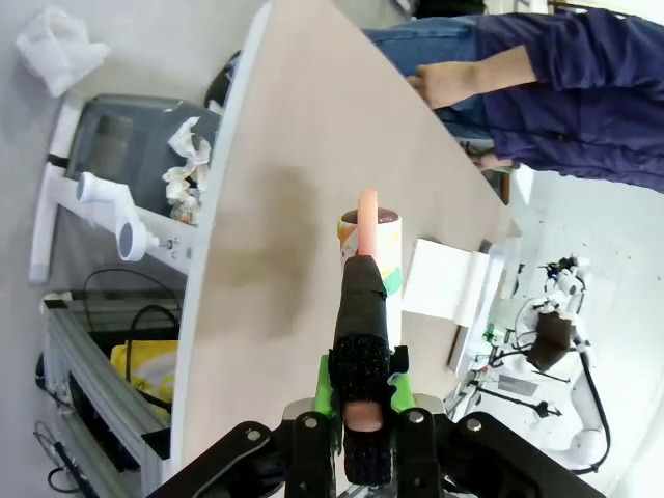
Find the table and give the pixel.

(311, 144)

